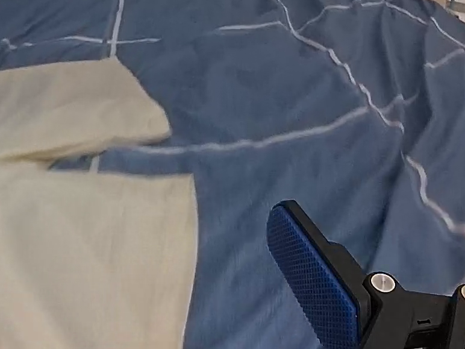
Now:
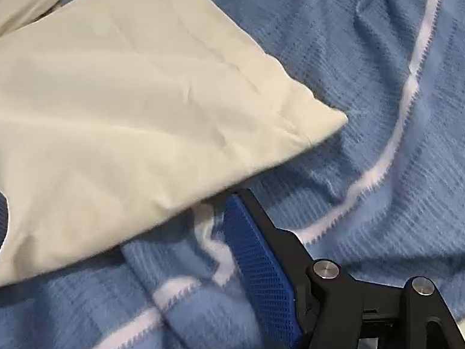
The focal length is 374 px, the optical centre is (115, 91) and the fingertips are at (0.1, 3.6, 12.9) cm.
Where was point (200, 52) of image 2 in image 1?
[143, 315]
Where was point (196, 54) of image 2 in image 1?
[139, 315]
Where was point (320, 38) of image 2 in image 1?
out of view
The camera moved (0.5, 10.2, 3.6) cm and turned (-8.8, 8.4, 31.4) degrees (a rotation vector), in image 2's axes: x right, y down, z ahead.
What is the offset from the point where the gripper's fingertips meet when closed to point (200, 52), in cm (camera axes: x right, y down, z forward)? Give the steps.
Match in image 1: (143, 315)
Lens distortion: too large to triangulate
Estimated depth ≈ 17.0 cm
Right of the camera = (x - centre x) * depth / focal length = (200 - 115) * 17.0 / 374 = 3.9 cm
Down from the camera = (y - centre y) * depth / focal length = (52 - 91) * 17.0 / 374 = -1.8 cm
From the fingertips = (right, down, depth) - fingertips = (3.9, -1.8, 17.0) - (0.1, 3.6, 12.9) = (3.8, -5.4, 4.1) cm
Would the fingertips close on that exact spot? no
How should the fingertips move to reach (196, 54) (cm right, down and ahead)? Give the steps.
Match in image 1: (139, 315)
Lens distortion: too large to triangulate
Estimated depth ≈ 16.9 cm
Right of the camera = (x - centre x) * depth / focal length = (196 - 115) * 16.9 / 374 = 3.7 cm
Down from the camera = (y - centre y) * depth / focal length = (54 - 91) * 16.9 / 374 = -1.7 cm
From the fingertips = (right, down, depth) - fingertips = (3.7, -1.7, 16.9) - (0.1, 3.6, 12.9) = (3.6, -5.3, 4.0) cm
Would the fingertips close on that exact spot? no
